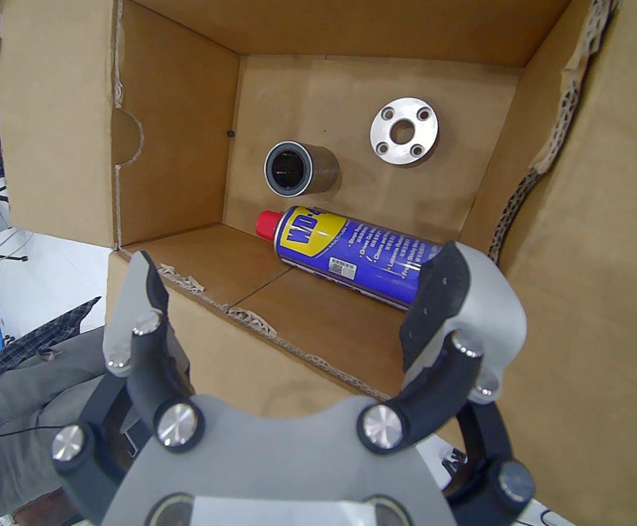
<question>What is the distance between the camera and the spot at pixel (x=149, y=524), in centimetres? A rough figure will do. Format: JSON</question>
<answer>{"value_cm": 4}</answer>
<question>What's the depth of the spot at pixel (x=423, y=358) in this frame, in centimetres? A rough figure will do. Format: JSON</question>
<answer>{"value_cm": 8}</answer>
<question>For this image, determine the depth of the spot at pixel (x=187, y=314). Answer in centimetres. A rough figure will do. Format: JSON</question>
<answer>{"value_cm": 22}</answer>
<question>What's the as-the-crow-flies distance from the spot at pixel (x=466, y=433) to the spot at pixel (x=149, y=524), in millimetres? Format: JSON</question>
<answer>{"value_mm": 83}</answer>
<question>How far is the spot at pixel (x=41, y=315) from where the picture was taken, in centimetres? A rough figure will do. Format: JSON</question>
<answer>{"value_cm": 231}</answer>
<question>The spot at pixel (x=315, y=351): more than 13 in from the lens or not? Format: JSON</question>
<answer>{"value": false}</answer>
